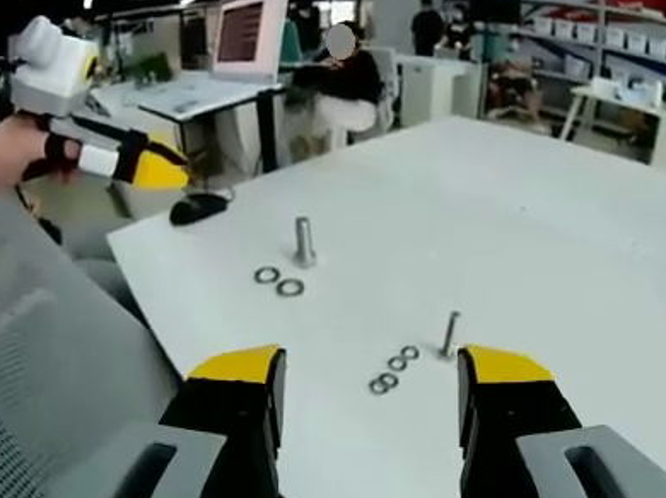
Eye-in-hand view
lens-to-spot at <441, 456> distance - 0.254 metres
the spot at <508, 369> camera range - 0.090 metres
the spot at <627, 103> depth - 1.919 metres
